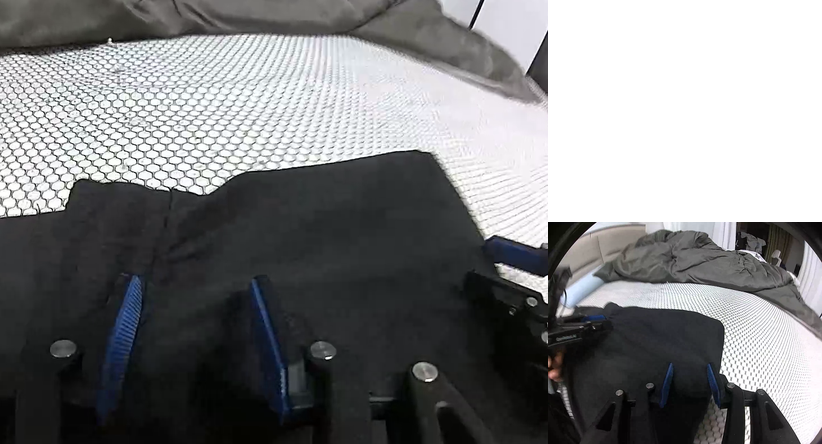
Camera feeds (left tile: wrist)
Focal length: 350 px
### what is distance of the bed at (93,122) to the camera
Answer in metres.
0.253 m

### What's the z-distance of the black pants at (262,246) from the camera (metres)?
0.171 m

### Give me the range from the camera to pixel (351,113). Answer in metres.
0.375 m

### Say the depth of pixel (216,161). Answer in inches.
10.4 in

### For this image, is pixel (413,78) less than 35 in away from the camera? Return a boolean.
True

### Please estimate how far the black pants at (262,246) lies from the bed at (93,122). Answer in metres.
0.189 m

